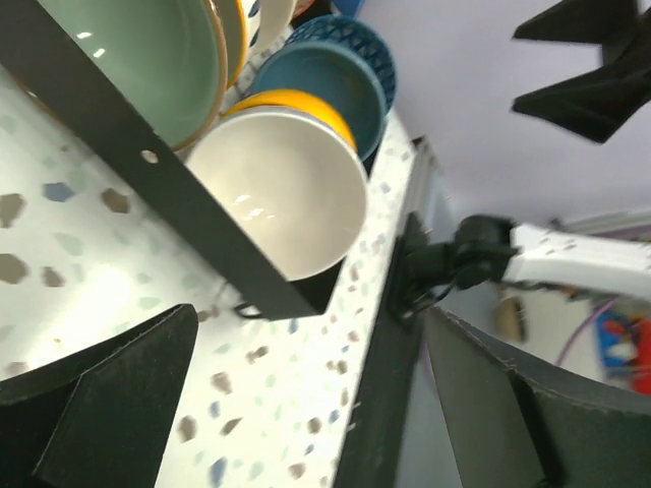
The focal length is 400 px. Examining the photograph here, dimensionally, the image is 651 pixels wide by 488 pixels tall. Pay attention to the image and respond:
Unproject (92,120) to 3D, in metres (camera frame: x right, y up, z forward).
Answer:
(-0.123, 0.065, 0.201)

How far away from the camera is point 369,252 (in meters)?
0.517

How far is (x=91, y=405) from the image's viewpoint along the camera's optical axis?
82 millimetres

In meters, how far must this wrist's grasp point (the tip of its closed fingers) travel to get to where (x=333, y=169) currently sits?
0.122

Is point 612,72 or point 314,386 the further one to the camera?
point 314,386

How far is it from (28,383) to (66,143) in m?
0.203

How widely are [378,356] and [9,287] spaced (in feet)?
1.236

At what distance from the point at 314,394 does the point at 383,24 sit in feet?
1.881

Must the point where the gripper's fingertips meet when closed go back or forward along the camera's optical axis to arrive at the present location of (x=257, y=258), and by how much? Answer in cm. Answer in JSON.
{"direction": "forward", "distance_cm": 9.8}

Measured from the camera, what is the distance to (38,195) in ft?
0.699

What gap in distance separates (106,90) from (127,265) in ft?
0.357

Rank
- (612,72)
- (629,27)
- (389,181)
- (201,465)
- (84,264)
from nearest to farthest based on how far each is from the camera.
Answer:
(84,264), (201,465), (612,72), (629,27), (389,181)

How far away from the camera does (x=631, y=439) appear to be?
4.9 centimetres

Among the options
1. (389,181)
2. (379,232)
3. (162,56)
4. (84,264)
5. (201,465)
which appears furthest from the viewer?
(389,181)

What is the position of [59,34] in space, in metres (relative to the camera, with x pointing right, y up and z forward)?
(-0.117, 0.092, 0.168)

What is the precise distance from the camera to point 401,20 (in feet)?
2.055

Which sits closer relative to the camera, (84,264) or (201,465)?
(84,264)

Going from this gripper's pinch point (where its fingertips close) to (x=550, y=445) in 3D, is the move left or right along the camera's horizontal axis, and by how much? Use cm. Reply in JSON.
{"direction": "right", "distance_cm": 4.5}

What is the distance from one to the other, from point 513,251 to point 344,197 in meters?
0.311

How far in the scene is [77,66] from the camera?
17.8 cm

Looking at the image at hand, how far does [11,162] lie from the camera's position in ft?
0.675

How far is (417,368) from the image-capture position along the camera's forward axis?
22.10 inches

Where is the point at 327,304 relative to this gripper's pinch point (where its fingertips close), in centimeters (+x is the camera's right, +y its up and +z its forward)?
(0.4, -1.7, 14.1)

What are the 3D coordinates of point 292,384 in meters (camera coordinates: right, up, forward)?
(-0.035, -0.122, 0.352)

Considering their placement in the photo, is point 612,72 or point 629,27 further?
point 629,27

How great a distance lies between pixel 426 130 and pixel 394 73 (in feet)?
1.346

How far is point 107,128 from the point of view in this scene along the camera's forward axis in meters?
0.202
